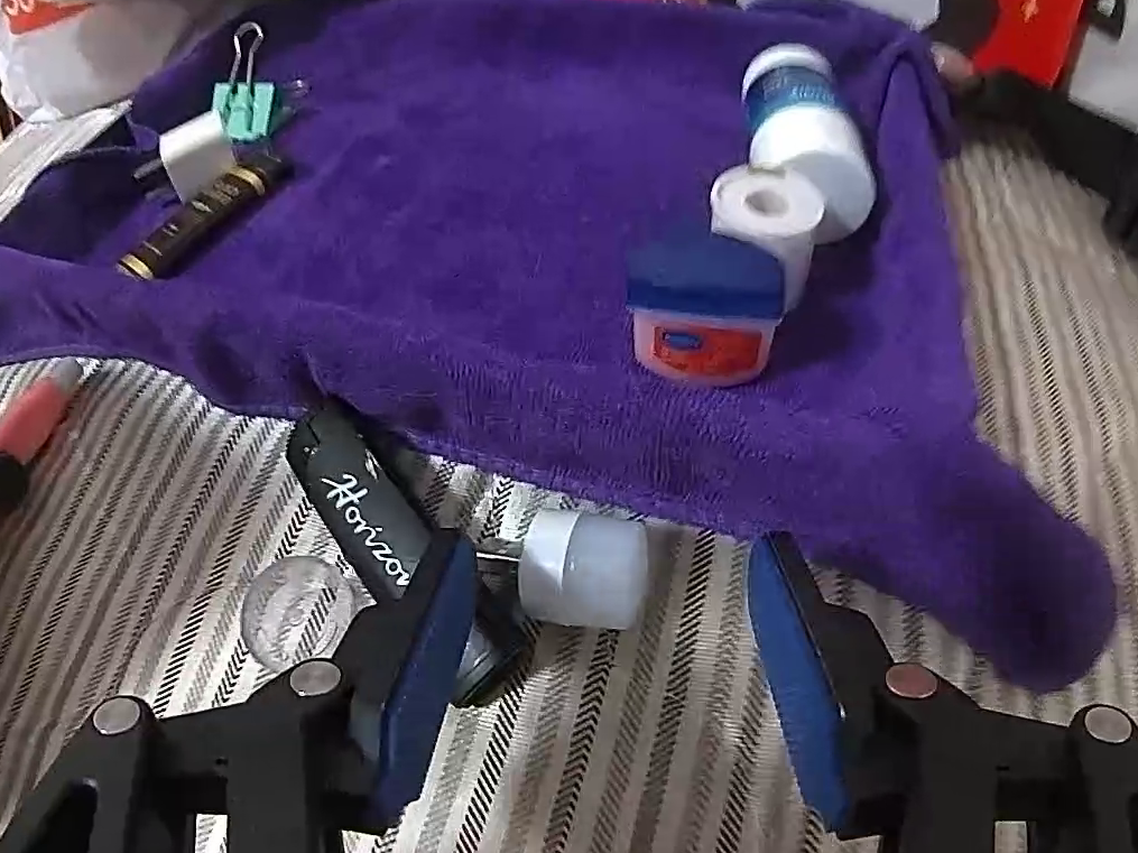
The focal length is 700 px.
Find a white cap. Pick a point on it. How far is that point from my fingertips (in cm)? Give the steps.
Where the fingertips would meet: pixel (618, 563), depth ≈ 12.9 cm
White cap: pixel (583, 568), depth ≈ 12.3 cm
Ahead = object depth − fingertip depth = 12.3 − 12.9 = -0.6 cm
Right of the fingertips ≈ -0.6 cm
Down from the fingertips ≈ -0.1 cm
Distance = √(ahead² + right² + down²) = √((-0.6)² + (-0.6)² + (-0.1)²) = 0.9 cm
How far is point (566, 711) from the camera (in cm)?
12.5
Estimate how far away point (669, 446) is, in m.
0.13
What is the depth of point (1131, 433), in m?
0.16
